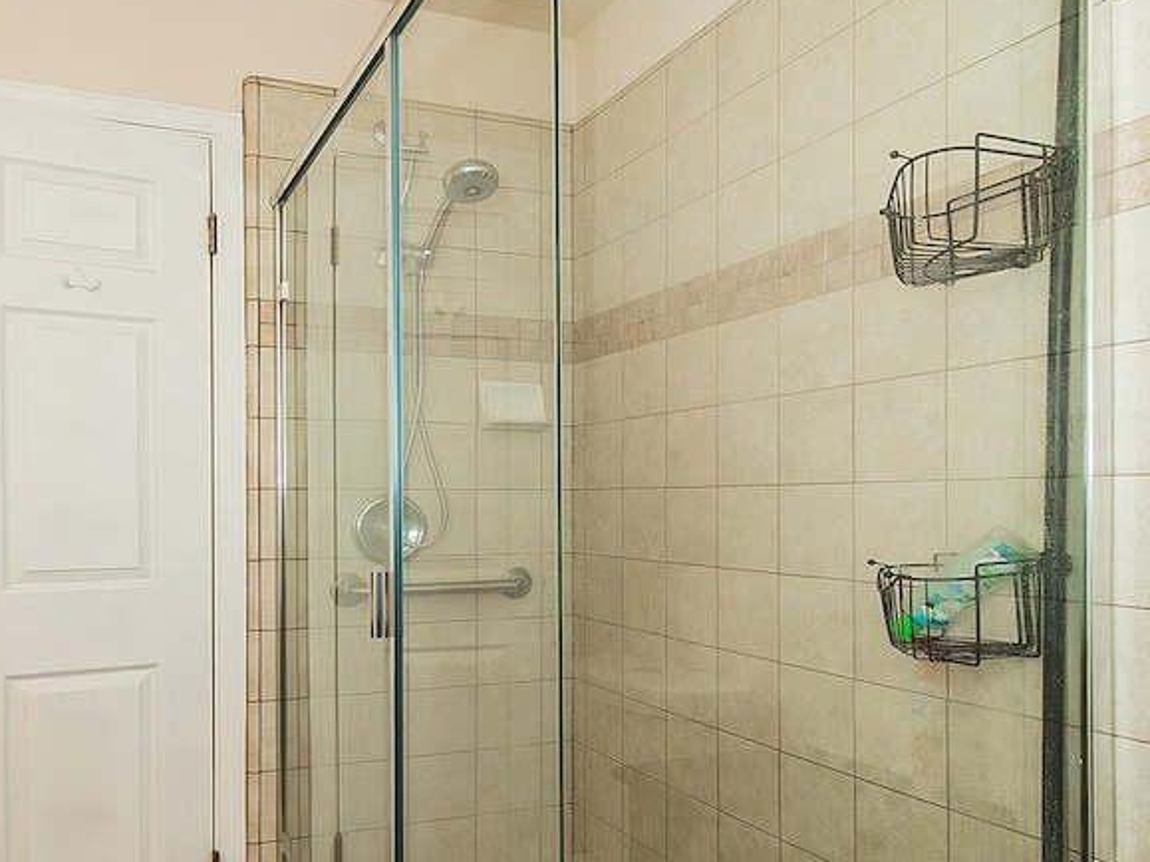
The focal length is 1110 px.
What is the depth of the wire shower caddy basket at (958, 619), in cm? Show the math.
Opposite edges: (882, 618), (1041, 610)
Actual span ≈ 19.4 cm
Span in the image = √((1041 − 882)² + (618 − 610)²) = 159 px
Depth = focal length × actual span ÷ span in the image = 1110 × 19.4 ÷ 159 = 135.4 cm
